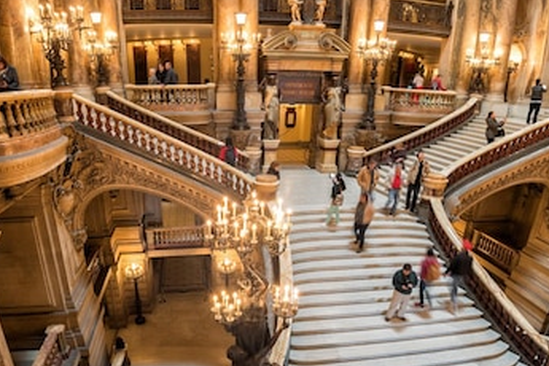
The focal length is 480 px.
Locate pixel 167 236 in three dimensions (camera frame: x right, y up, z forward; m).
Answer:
(-3.29, -1.65, 14.31)

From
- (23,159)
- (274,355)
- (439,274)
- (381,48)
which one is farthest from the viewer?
(381,48)

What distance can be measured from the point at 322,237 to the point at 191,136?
455 cm

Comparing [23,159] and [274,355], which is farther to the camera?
[274,355]

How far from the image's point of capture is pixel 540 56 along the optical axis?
19.1m

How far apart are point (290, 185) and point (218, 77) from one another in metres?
4.46

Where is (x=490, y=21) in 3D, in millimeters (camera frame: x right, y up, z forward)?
(7326, 5420, 17830)

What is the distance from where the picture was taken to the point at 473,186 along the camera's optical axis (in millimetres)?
12938

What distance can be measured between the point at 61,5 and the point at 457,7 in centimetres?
1350

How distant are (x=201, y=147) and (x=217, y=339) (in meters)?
5.56

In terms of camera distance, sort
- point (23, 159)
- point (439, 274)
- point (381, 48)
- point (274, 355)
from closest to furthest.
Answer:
point (23, 159), point (274, 355), point (439, 274), point (381, 48)

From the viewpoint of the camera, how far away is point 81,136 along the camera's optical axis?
1018 cm

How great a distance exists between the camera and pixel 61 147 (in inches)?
311

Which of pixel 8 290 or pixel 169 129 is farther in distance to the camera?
pixel 169 129

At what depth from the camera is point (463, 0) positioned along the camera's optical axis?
1831 centimetres

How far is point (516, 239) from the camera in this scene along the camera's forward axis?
17.6m

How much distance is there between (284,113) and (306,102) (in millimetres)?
5098

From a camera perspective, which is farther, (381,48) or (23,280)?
(381,48)

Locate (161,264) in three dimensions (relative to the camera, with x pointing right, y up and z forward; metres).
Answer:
(-4.16, -3.01, 16.97)

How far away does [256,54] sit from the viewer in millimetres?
15884

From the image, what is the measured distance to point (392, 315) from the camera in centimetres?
911

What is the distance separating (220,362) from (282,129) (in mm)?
10692

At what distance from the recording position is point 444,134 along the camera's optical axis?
16.2 metres
